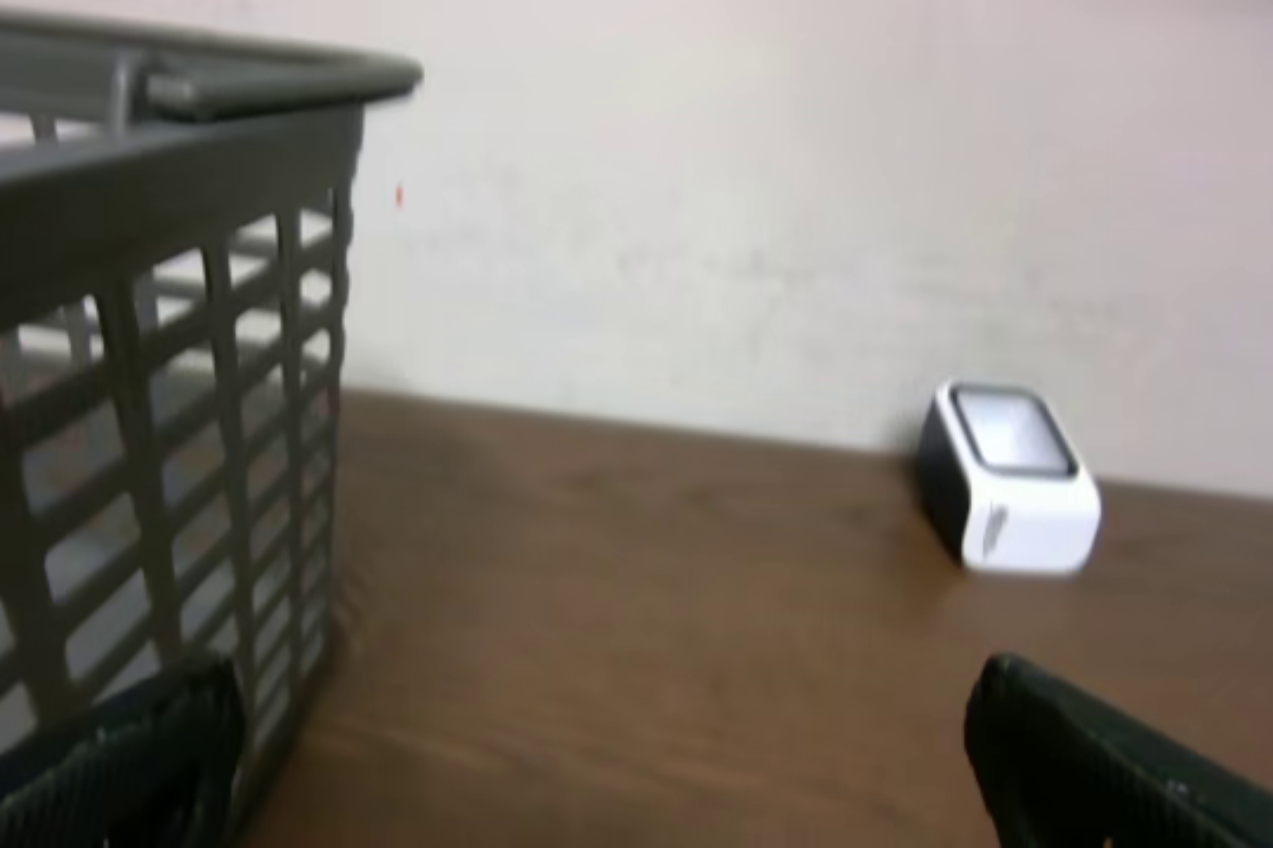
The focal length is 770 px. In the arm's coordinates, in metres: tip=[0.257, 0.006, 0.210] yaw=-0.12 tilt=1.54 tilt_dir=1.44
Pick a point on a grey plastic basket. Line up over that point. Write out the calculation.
Grey plastic basket: pixel (100, 168)
Spot straight below the gripper: below the image
Offset right in the image ≈ -0.093 m
Offset up in the image ≈ 0.073 m
Image right, in the arm's axes = (cos(yaw), sin(yaw)) = (cos(-0.12), sin(-0.12)) = (0.993, -0.120)
Image up, in the arm's axes = (-sin(yaw), cos(yaw)) = (0.120, 0.993)
Move = offset right · image right + offset up · image up = -0.093 · (0.993, -0.120) + 0.073 · (0.120, 0.993) = (-0.084, 0.084) m
Goal = tip + move = (0.257, 0.006) + (-0.084, 0.084) = (0.173, 0.090) m
Distance to move = √((-0.084)² + 0.084²) = 0.119 m
Lined up before moving (within 0.02 m)? 0.119 ≥ 0.02, so no
